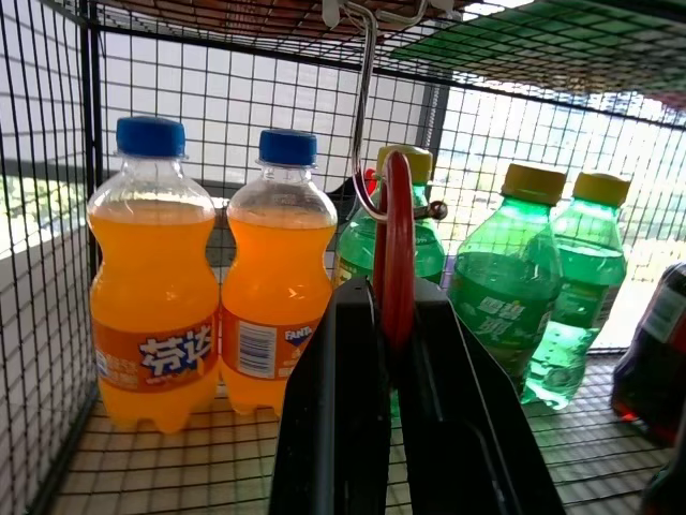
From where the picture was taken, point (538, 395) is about 30 cm away.
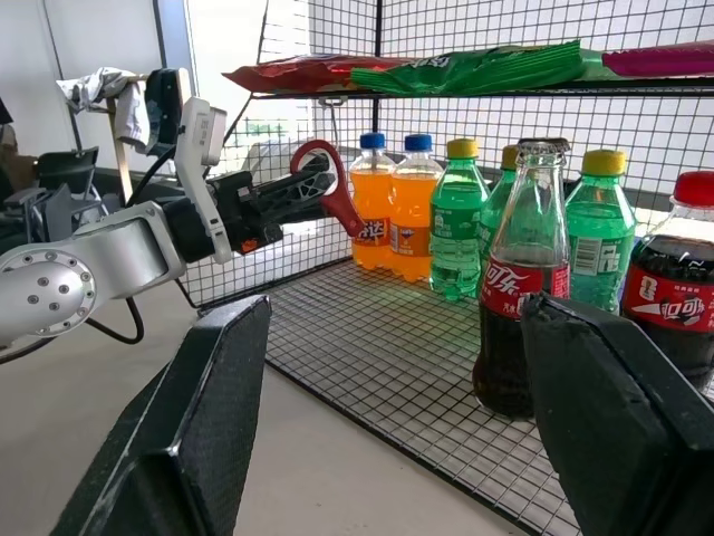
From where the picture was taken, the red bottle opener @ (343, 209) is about 38 cm away.
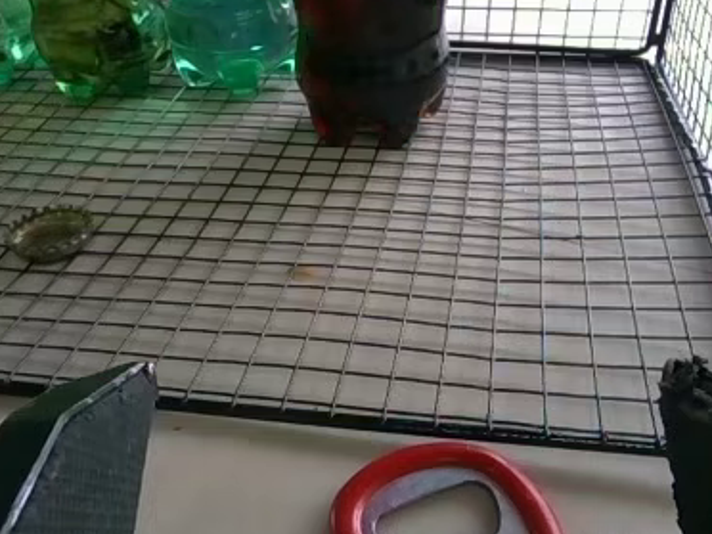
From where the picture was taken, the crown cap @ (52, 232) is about 25 cm away.
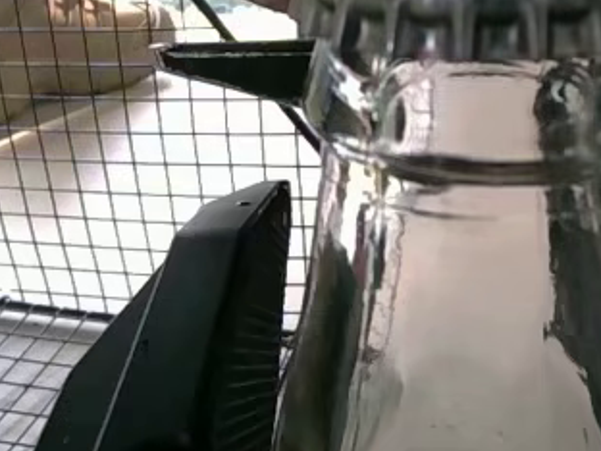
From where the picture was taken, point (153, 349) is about 7 cm away.
